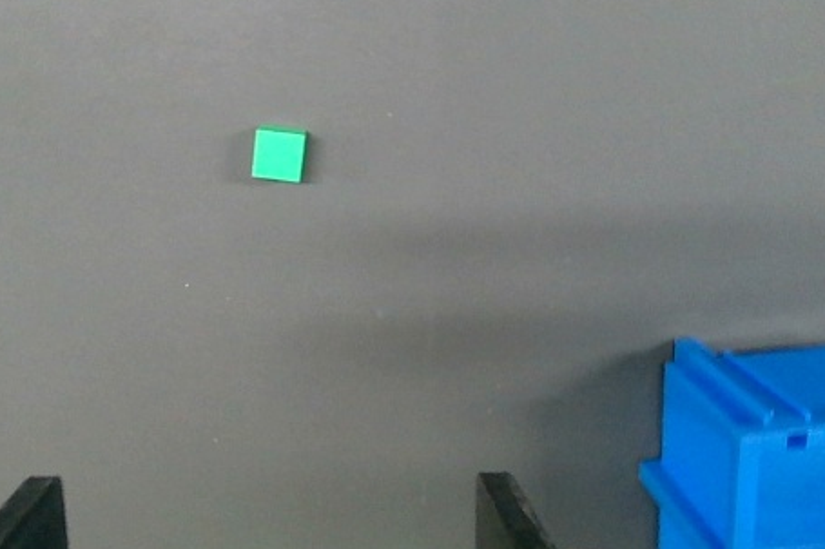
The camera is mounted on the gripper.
How wide does the hand have to open to take the green cube? Give it in m. No need to be exact. I'd say 0.04 meters.
From the camera, how far is the green cube? Give it in m. No need to be exact. Its depth is about 0.53 meters.
